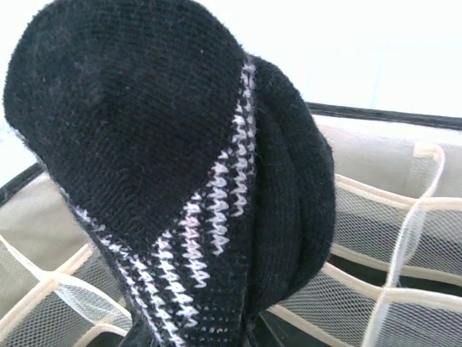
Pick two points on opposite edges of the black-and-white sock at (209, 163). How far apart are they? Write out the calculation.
Physical size ≈ 5.3 cm
Endpoints: (88, 231), (306, 110)
Size in pixels = √((306 - 88)² + (231 - 110)²) = 249 px
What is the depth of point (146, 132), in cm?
5.9
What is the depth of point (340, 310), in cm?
17.5
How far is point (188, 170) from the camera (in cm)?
6.1
